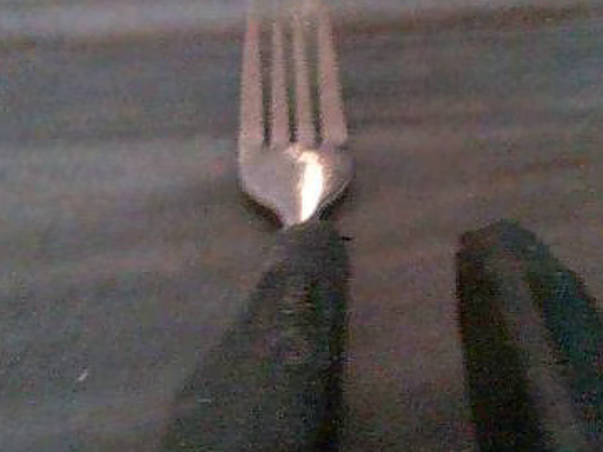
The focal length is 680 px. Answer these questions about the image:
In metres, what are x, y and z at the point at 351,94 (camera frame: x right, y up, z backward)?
(0.011, 0.029, -0.148)

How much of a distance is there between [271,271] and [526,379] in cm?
3.5

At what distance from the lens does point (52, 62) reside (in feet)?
0.506

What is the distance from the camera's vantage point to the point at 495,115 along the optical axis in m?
0.144

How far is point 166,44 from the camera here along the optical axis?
6.28 inches

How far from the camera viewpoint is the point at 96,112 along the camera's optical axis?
0.143m

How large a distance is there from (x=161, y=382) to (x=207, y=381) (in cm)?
3.6

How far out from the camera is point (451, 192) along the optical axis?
12.9cm

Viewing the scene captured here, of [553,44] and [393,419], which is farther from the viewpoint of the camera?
[553,44]

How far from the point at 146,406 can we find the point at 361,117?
7.5 cm

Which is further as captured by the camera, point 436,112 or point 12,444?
point 436,112

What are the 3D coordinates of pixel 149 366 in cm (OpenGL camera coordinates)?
(-2.3, -2.1, -10.4)

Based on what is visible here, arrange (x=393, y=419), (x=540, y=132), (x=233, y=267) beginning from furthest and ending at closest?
(x=540, y=132)
(x=233, y=267)
(x=393, y=419)

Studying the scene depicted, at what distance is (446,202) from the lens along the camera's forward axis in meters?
0.127

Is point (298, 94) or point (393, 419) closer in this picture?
point (393, 419)

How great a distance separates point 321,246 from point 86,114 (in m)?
0.074

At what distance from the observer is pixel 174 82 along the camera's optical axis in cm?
15.0

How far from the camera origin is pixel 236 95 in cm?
14.7

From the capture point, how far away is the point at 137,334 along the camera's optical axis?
4.25 inches

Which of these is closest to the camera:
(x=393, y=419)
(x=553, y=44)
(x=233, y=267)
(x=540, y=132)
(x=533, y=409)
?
(x=533, y=409)

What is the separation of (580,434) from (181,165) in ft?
0.307

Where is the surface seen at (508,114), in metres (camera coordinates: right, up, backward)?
(0.046, 0.025, -0.145)

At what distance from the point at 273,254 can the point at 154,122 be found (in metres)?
0.059
